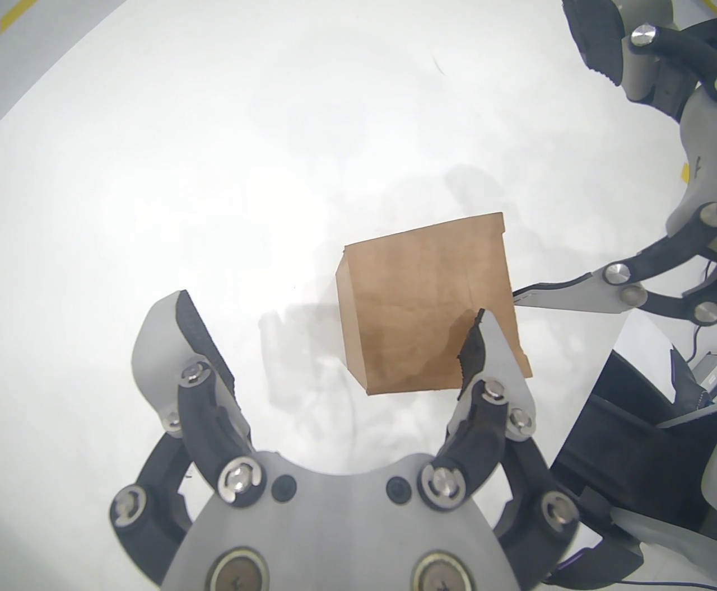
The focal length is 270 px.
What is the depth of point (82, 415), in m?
0.192
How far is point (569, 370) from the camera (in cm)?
24.1
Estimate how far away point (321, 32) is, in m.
0.245
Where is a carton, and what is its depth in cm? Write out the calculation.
Position in the image: (424, 301)
Endpoints: (413, 229), (443, 389)
Size in the image = sqrt((443 - 413)^2 + (389 - 229)^2) = 163 px
Actual size ≈ 8.1 cm
Depth = focal length * actual size / size in the image = 270 * 8.1 / 163 = 13.4 cm
